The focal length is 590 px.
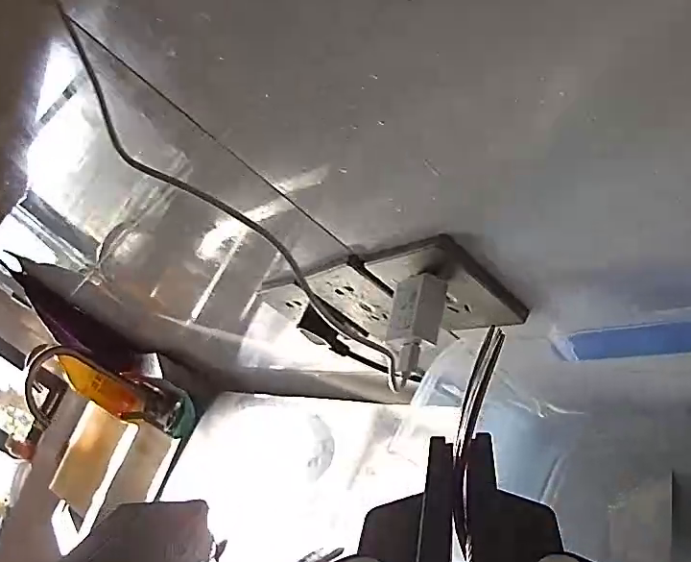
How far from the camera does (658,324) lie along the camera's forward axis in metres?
0.296

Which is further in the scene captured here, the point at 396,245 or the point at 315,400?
the point at 315,400

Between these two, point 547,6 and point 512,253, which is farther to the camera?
point 512,253

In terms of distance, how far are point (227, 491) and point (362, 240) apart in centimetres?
66.0

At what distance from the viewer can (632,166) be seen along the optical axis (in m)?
0.218

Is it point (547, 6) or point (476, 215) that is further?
point (476, 215)

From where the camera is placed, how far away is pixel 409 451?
594 mm

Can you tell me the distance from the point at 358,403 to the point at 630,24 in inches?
25.22

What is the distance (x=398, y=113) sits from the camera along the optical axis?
264 mm

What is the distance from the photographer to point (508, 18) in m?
0.190

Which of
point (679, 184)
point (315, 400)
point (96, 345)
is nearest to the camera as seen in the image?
point (679, 184)

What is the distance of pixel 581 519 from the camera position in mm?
385

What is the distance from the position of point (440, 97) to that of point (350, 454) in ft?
1.720

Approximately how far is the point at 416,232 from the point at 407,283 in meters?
0.050

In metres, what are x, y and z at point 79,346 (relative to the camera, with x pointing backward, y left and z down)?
(-1.341, 0.654, 0.150)

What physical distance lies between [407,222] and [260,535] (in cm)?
57.3

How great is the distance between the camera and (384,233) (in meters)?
0.364

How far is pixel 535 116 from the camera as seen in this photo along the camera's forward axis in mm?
224

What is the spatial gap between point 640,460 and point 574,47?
0.313 meters

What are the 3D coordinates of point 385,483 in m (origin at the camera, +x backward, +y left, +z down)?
(-0.599, -0.038, 0.212)

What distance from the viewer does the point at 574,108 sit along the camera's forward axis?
209 mm

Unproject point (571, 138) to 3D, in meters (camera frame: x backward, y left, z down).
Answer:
(-0.224, -0.090, -0.059)

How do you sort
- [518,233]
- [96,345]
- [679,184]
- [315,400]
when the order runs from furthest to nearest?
[96,345], [315,400], [518,233], [679,184]
